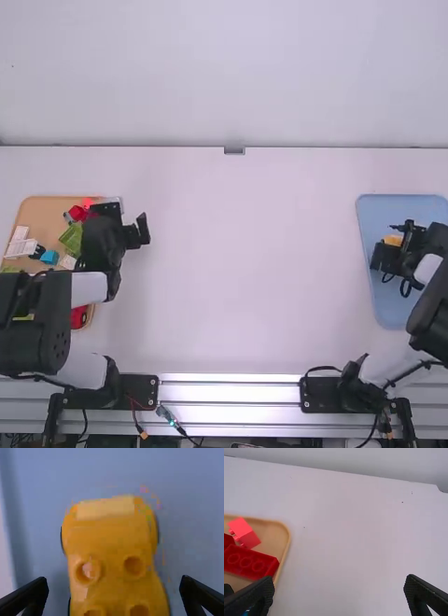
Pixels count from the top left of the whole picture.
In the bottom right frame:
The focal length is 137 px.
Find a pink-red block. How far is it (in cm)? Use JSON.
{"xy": [246, 534], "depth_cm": 18.0}
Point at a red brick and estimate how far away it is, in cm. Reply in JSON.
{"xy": [250, 560], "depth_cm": 16.6}
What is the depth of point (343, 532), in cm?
23.7
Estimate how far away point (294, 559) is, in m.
0.200
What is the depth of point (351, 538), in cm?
23.1
